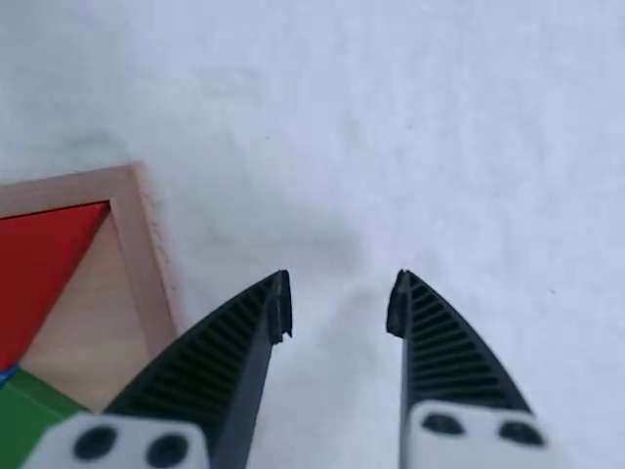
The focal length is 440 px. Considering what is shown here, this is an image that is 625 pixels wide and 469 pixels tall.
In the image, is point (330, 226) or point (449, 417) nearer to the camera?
point (449, 417)

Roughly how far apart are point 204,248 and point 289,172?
38mm

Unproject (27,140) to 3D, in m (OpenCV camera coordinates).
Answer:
(-0.094, -0.030, 0.140)

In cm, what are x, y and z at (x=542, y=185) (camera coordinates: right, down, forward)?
(6.6, -1.5, 13.4)

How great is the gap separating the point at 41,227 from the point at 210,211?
5.3 cm

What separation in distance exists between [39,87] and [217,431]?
12.1 cm

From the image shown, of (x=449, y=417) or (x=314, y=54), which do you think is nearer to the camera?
(x=449, y=417)

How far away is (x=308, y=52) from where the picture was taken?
13.0 cm

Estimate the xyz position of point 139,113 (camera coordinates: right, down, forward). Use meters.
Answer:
(-0.057, -0.037, 0.136)

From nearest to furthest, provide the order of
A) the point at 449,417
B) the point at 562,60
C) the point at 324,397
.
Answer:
the point at 449,417 < the point at 562,60 < the point at 324,397

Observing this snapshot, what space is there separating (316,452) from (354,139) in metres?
0.109

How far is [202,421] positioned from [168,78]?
0.100m

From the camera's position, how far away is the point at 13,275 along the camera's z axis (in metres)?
0.142

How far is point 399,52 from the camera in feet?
0.422

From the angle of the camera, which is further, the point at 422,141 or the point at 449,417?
the point at 422,141

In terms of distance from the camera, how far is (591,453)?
14.9 centimetres

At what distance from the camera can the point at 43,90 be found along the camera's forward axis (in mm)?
136

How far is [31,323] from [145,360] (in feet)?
0.125

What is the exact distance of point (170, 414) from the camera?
81 millimetres

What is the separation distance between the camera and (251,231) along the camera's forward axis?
14.2cm

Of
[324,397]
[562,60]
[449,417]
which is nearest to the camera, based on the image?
[449,417]

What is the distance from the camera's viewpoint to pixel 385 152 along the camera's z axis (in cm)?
13.4

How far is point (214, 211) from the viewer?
0.141 metres
